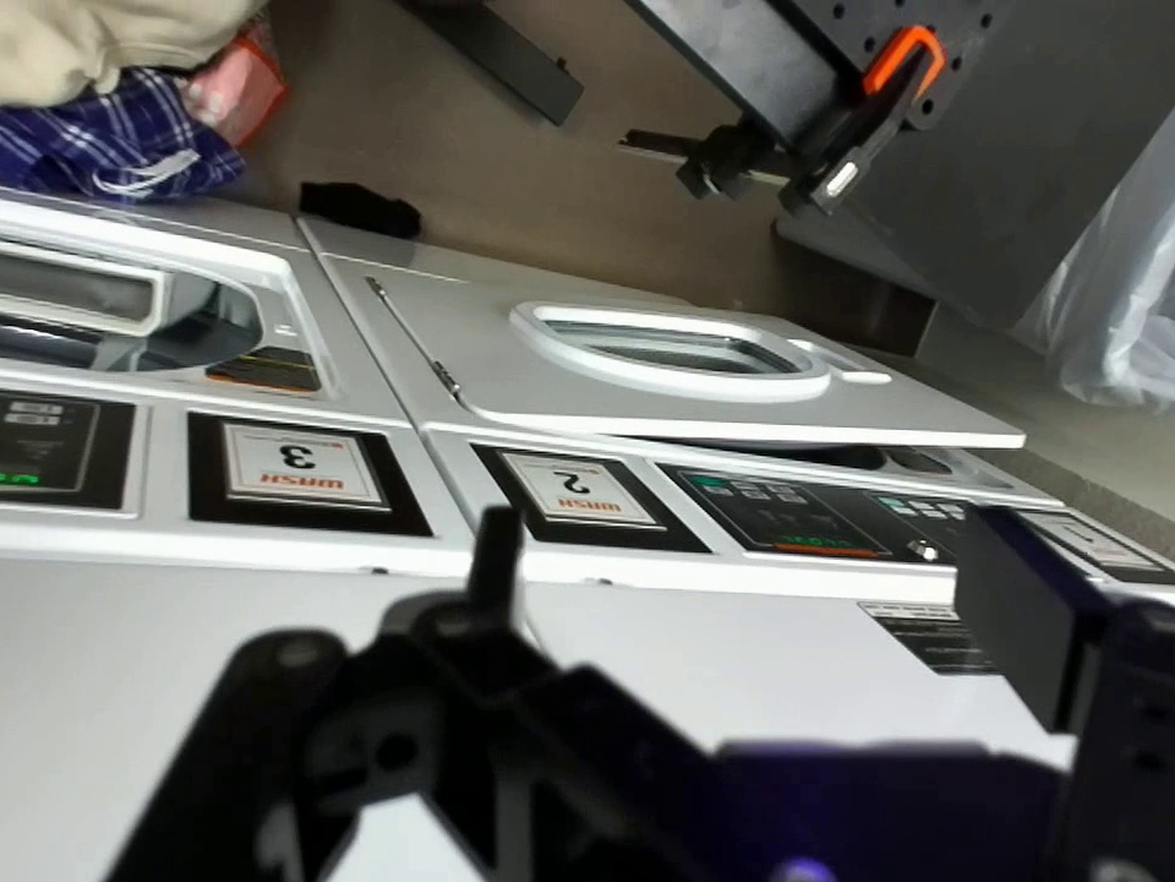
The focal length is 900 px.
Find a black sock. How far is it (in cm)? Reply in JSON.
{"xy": [361, 207], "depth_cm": 134.5}
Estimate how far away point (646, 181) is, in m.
1.472
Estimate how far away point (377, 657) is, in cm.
11.9
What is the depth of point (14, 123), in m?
0.963
